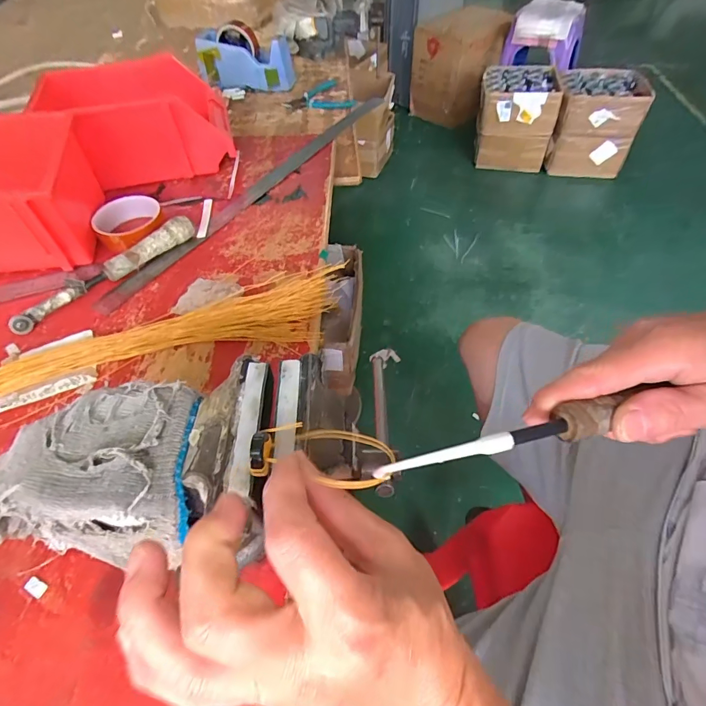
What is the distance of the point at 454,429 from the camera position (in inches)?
51.49

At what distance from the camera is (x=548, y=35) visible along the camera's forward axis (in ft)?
6.478

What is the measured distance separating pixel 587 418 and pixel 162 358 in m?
0.377

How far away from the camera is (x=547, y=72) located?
77.08 inches

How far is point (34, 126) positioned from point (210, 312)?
1.076ft

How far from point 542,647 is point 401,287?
52.64 inches

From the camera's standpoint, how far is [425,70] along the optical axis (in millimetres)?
2397

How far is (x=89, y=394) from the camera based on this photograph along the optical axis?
0.855 feet

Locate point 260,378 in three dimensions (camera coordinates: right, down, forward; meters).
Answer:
(-0.055, 0.015, 0.247)

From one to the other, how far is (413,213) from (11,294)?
5.379 feet

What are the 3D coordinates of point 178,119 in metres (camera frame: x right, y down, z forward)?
(-0.239, -0.319, 0.568)

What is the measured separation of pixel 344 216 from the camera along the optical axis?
6.246ft

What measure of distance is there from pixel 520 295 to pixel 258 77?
111.3cm

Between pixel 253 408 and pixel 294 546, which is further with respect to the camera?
pixel 253 408

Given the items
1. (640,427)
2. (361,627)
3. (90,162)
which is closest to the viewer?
(361,627)

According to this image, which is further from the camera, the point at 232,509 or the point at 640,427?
the point at 640,427

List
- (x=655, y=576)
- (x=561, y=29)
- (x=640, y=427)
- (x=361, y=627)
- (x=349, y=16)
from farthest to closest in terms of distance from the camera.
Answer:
(x=561, y=29) > (x=349, y=16) > (x=655, y=576) > (x=640, y=427) > (x=361, y=627)

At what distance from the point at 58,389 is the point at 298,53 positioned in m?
1.116

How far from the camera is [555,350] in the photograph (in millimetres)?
593

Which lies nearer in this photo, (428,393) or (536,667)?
(536,667)

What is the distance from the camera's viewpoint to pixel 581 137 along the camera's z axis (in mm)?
1880

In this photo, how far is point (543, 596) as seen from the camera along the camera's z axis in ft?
1.305

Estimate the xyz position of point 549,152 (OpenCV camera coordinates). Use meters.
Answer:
(0.934, -0.954, 1.977)
